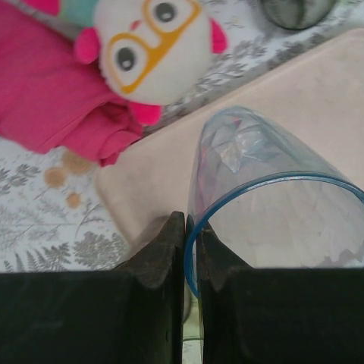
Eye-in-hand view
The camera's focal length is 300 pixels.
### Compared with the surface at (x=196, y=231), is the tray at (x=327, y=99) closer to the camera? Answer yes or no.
no

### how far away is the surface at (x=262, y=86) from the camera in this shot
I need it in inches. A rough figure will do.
Roughly 14 in.

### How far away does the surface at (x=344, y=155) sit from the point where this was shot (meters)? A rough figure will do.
It's roughly 0.36 m from the lens.

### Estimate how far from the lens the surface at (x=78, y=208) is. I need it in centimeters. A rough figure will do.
Depth: 41 cm.

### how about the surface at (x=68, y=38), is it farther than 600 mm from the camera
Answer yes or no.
no

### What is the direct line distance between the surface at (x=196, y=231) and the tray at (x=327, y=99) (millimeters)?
About 307 mm apart.

